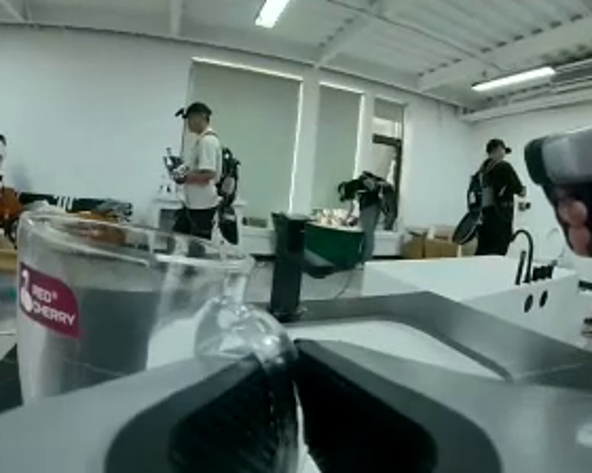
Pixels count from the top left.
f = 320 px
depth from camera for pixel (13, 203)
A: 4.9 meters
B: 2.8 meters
B
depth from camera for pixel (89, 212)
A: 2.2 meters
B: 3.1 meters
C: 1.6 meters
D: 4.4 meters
B
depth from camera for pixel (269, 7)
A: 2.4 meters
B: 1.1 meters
A
